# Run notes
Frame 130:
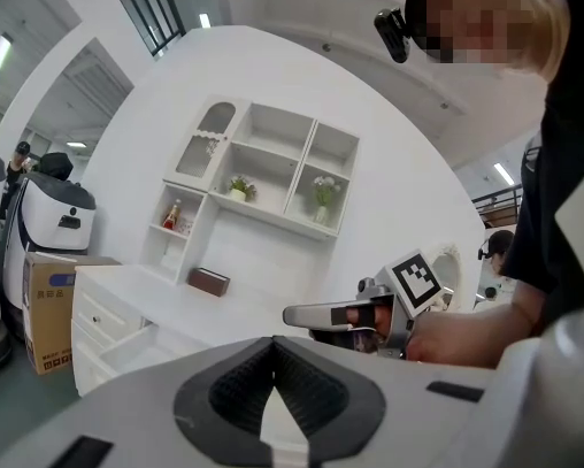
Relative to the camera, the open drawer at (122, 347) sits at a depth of 10.5 in.
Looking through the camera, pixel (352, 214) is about 46.1 in away.
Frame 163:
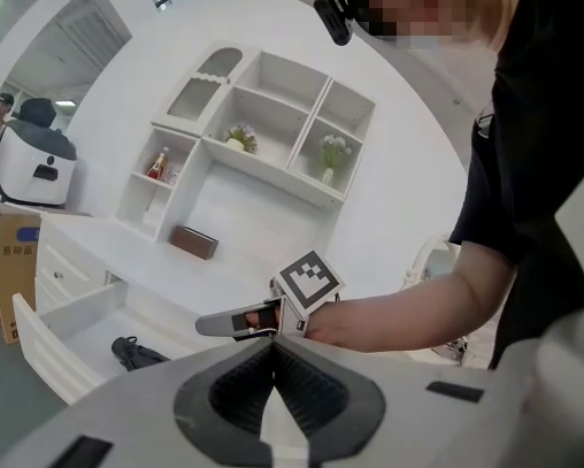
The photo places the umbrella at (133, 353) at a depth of 7.6 in.
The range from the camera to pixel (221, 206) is 35.7 in.
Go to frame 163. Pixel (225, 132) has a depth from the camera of 33.4 in.
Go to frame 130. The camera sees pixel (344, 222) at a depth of 45.6 in.
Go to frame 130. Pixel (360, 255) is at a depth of 44.6 in.
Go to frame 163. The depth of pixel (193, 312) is 12.5 in.
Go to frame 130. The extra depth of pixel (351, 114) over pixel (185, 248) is 21.5 in.
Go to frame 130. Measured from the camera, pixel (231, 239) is 41.0 in away.
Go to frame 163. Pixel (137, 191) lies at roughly 26.9 in from the camera.
